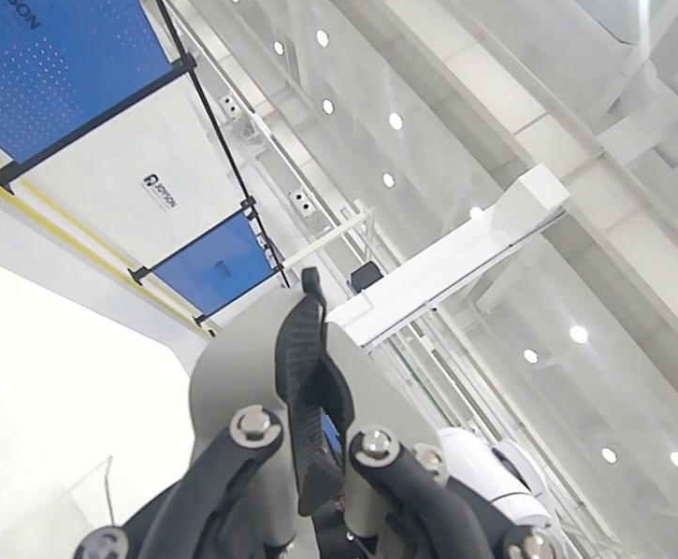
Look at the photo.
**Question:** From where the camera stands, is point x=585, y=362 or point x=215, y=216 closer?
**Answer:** Pretty sure it's point x=215, y=216.

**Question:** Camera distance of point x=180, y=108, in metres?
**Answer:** I'd say 2.62 meters.

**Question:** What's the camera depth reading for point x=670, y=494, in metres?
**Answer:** Approximately 4.58 meters.

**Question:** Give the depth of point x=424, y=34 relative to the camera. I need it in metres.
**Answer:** Approximately 4.28 meters.

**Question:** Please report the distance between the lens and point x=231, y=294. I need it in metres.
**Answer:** Estimated at 4.75 meters.

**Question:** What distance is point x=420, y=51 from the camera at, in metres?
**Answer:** Roughly 4.68 meters.

